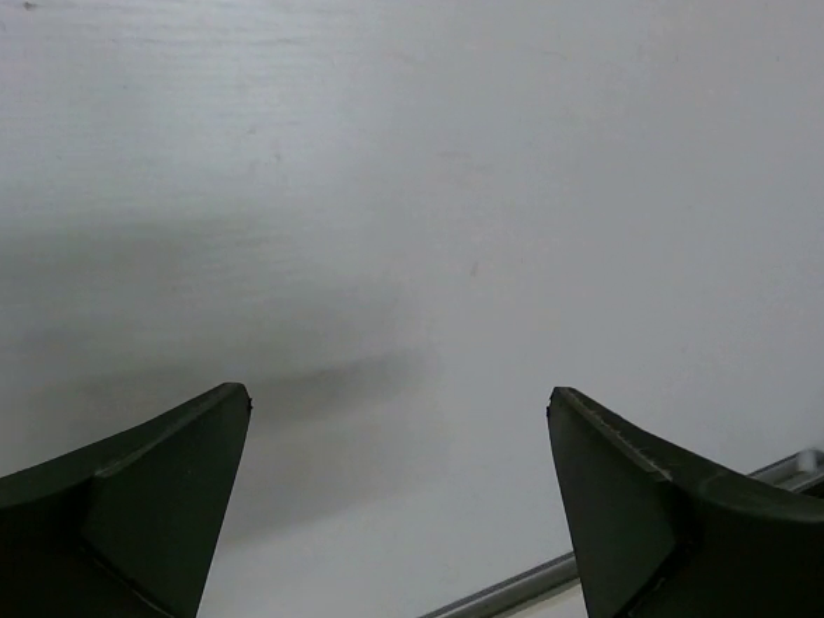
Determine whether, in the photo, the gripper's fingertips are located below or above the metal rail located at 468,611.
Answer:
above
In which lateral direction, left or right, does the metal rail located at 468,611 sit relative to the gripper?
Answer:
right
